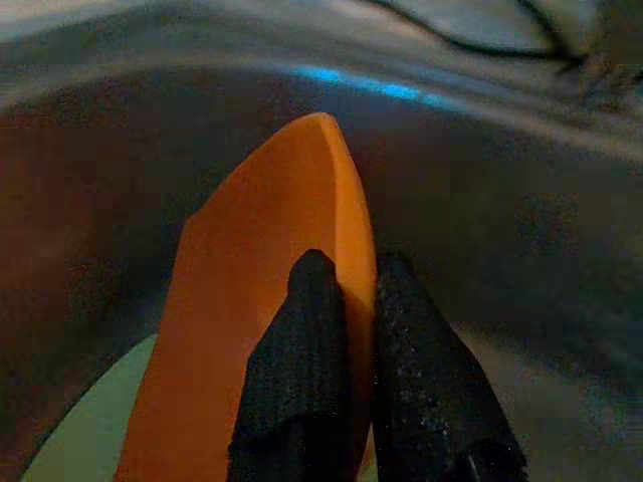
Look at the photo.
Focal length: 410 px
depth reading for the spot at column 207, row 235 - 23.3 cm
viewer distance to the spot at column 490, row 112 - 22.1 cm
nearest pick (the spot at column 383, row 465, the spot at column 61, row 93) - the spot at column 383, row 465
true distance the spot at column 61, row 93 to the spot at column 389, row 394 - 19.5 cm
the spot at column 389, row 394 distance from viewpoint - 6.5 cm
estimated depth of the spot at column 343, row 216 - 9.5 cm
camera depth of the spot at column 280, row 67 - 23.0 cm
